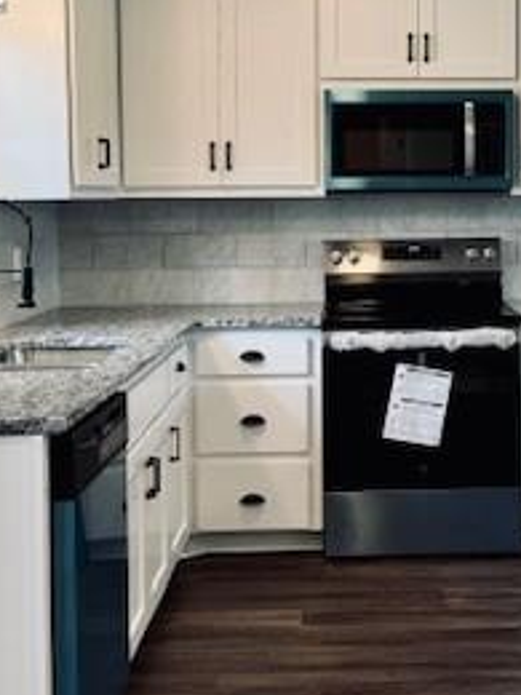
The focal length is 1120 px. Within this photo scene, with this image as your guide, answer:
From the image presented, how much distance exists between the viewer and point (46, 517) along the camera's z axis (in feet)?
7.78

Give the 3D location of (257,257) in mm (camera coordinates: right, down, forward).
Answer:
(-7, -374, 4645)

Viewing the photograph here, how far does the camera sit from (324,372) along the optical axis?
13.5 feet

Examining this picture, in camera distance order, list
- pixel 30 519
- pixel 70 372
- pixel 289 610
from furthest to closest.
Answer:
pixel 289 610 > pixel 70 372 > pixel 30 519

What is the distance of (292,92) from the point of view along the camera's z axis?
4262 millimetres

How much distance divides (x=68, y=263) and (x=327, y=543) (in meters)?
1.57

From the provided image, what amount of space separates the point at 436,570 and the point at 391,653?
73 cm

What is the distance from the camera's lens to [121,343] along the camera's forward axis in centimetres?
353

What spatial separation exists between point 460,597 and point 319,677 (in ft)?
2.42

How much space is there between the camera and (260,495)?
13.8 feet

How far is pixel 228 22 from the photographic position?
13.9 feet

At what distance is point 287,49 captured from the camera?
4.24 meters

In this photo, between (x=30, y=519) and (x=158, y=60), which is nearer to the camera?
(x=30, y=519)

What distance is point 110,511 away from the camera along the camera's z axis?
271cm

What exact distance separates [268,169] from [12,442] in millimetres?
2215

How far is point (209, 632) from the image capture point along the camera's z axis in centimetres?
354

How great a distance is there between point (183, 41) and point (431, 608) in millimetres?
2265

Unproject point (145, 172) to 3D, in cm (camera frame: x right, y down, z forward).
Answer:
(-44, -68, 433)

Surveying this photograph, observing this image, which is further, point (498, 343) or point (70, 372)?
point (498, 343)

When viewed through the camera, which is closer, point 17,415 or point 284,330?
point 17,415

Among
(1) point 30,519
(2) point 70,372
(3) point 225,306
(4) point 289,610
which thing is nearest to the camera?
(1) point 30,519

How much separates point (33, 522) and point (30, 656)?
0.27 meters

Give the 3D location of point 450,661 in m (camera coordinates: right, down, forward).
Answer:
(0.54, 0.88, 3.21)
